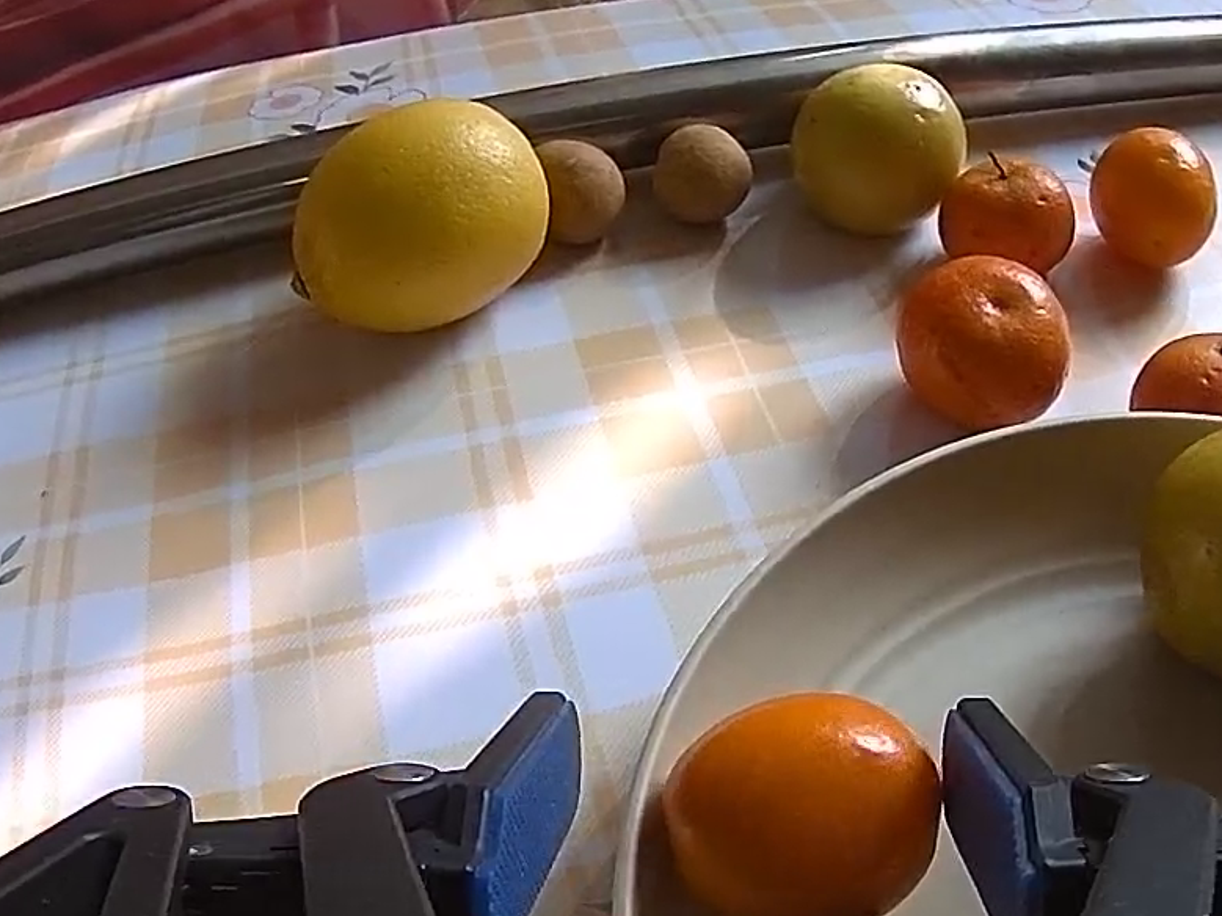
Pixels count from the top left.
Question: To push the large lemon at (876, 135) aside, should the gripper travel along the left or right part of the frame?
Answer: right

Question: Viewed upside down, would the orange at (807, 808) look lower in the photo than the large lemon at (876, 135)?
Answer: no

